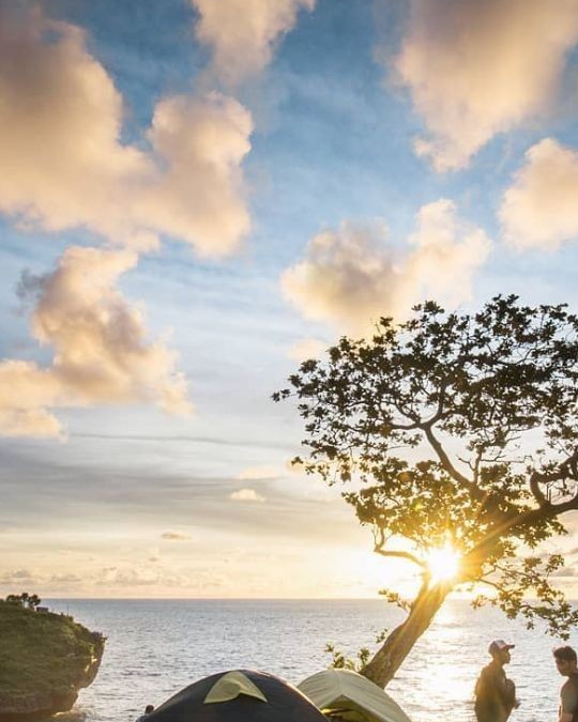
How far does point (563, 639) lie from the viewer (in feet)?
55.9

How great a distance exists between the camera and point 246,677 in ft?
26.2

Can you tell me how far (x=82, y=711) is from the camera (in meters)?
57.3

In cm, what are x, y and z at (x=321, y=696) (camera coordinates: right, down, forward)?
(66, 680, 1391)

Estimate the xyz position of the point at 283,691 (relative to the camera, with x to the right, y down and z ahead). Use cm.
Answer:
(-6, 377, 788)

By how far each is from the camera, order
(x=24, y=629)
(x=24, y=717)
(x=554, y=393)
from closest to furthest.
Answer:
(x=554, y=393) < (x=24, y=717) < (x=24, y=629)

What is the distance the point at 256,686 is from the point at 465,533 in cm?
1237

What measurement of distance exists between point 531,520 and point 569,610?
8.36ft

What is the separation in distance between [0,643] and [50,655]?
14.6ft

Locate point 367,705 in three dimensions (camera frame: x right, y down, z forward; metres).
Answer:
(1.60, 7.02, 13.93)

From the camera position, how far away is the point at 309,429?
1973 cm

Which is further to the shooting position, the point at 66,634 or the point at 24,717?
the point at 66,634

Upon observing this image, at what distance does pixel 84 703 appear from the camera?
6254 cm

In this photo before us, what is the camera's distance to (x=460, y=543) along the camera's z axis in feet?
62.4

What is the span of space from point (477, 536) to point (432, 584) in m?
1.81

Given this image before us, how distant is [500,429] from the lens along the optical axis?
18.6 meters

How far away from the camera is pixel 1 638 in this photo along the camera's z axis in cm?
6250

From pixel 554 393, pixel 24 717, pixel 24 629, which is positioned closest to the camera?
pixel 554 393

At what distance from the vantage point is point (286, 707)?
302 inches

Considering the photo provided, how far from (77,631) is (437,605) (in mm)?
58541

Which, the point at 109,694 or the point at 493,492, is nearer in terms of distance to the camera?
the point at 493,492

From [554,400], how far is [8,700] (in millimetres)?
50211

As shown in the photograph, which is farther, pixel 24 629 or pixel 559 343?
pixel 24 629
